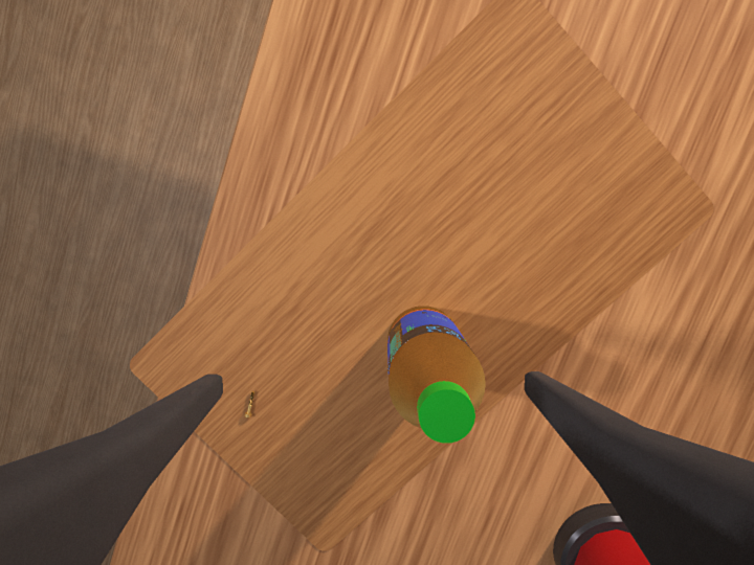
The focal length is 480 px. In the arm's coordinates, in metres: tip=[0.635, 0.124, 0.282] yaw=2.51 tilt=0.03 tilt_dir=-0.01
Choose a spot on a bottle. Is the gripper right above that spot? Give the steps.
Bottle: at (434, 374)
Going straight down, the gripper lands at: (379, 287)
Gap right in the image ≈ 0.032 m
Gap up in the image ≈ -0.031 m
Image right, in the arm's axes = (cos(yaw), sin(yaw)) = (cos(2.51), sin(2.51)) = (-0.807, 0.590)
Image up, in the arm's axes = (-sin(yaw), cos(yaw)) = (-0.590, -0.807)
Move = gap right × image right + gap up × image up = 0.032 × (-0.807, 0.590) + (-0.031) × (-0.590, -0.807) = (-0.008, 0.044) m
Target = tip + move = (0.635, 0.124) + (-0.008, 0.044) = (0.627, 0.168) m
Length of the move = √((-0.008)² + 0.044²) = 0.045 m
Lined up (within 0.02 m)? 0.045 ≥ 0.02, so no
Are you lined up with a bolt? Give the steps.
Bolt: at (249, 406)
Going straight down, the gripper lands at: (379, 287)
Gap right in the image ≈ -0.114 m
Gap up in the image ≈ -0.103 m
Image right, in the arm's axes = (cos(yaw), sin(yaw)) = (cos(2.51), sin(2.51)) = (-0.807, 0.590)
Image up, in the arm's axes = (-sin(yaw), cos(yaw)) = (-0.590, -0.807)
Move = gap right × image right + gap up × image up = -0.114 × (-0.807, 0.590) + (-0.103) × (-0.590, -0.807) = (0.153, 0.016) m
Target = tip + move = (0.635, 0.124) + (0.153, 0.016) = (0.788, 0.140) m
Length of the move = √(0.153² + 0.016²) = 0.154 m
Lined up (within 0.02 m)? 0.154 ≥ 0.02, so no
